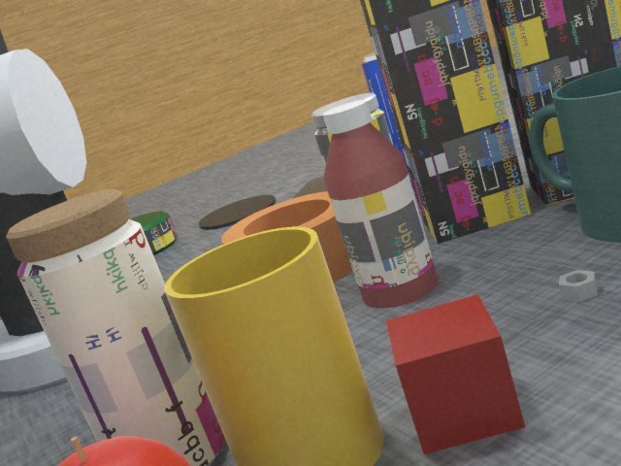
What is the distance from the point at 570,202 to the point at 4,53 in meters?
0.441

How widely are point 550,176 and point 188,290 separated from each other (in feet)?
1.019

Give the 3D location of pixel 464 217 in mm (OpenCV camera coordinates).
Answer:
(120, -12, 556)

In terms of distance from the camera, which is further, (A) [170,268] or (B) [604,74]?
(A) [170,268]

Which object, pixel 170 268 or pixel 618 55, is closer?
pixel 618 55

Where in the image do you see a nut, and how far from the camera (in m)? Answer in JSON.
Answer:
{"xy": [578, 285], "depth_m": 0.402}

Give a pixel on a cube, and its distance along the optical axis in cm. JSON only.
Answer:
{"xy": [454, 374], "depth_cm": 30.9}

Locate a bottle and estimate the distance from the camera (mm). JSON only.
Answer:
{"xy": [375, 211], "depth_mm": 457}

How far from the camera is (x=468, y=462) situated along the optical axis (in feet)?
1.007

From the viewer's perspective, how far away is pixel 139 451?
0.276 m

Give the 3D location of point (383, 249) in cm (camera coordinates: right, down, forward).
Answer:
(4.8, 1.0, 46.5)

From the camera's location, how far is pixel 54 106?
563 millimetres

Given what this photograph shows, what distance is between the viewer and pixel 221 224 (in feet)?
2.721

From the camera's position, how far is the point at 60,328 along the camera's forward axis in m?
0.328

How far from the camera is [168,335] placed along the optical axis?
0.346 metres

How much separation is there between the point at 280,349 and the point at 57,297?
0.350 ft

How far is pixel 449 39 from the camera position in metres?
0.517

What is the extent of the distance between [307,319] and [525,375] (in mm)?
127

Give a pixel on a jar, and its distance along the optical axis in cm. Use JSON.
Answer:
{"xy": [114, 324], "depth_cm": 32.7}

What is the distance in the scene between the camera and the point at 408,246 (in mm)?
468
